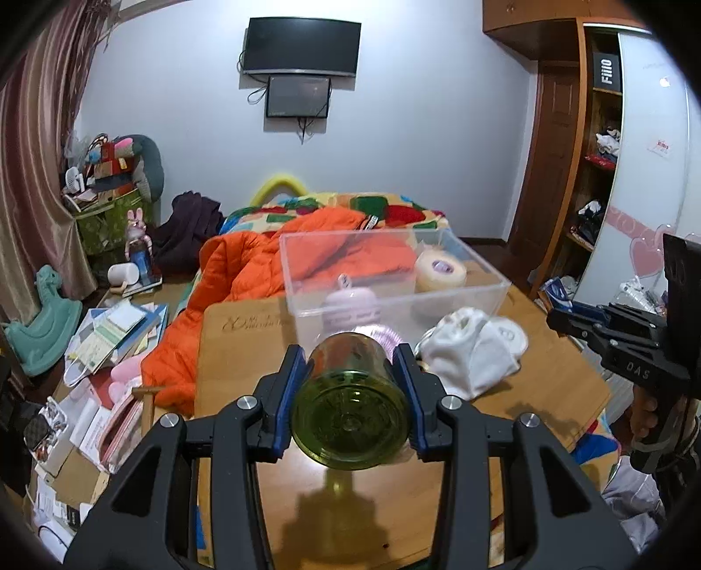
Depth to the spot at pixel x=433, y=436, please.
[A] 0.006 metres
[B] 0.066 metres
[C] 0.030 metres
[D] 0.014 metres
B
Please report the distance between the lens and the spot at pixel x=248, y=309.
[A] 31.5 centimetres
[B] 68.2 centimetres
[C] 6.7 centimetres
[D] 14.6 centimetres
A
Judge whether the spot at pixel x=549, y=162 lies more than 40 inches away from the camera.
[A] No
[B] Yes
B
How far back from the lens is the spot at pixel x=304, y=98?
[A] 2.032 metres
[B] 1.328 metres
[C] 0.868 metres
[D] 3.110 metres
B
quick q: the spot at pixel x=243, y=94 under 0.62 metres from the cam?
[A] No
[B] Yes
A
